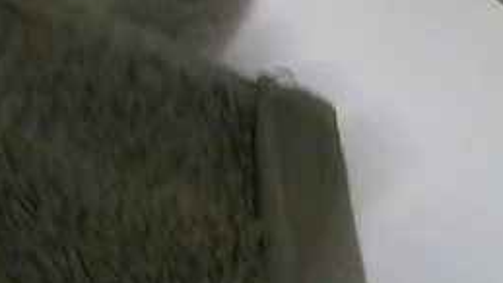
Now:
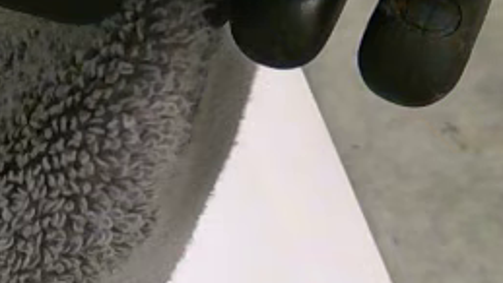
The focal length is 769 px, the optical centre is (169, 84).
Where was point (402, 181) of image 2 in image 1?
out of view
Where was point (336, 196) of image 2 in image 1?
out of view
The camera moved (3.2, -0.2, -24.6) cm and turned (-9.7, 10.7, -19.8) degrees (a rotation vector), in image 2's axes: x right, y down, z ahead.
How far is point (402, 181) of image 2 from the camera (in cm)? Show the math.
Match in image 1: out of view, so can't triangulate
Depth by eye ≈ 70.9 cm
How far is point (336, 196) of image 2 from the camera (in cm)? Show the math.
Match in image 1: out of view, so can't triangulate
Depth by eye ≈ 69.7 cm
